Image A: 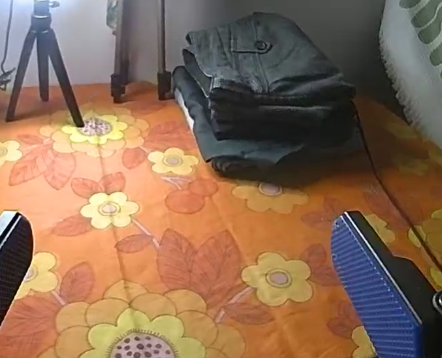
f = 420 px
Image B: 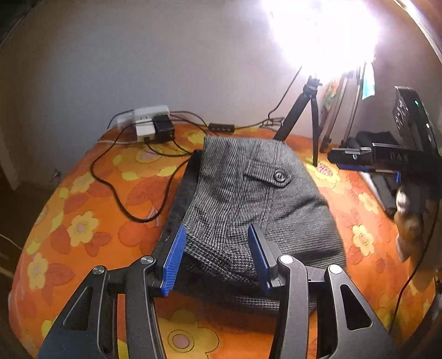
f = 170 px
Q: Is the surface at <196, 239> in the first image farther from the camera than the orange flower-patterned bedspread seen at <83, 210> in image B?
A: Yes.
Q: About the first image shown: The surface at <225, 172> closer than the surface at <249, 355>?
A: No.
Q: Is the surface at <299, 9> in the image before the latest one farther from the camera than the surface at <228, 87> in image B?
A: Yes.
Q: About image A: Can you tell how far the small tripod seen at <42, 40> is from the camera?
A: 552 mm.
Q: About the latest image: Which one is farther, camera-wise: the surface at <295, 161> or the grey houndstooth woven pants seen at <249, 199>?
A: The surface at <295, 161>.
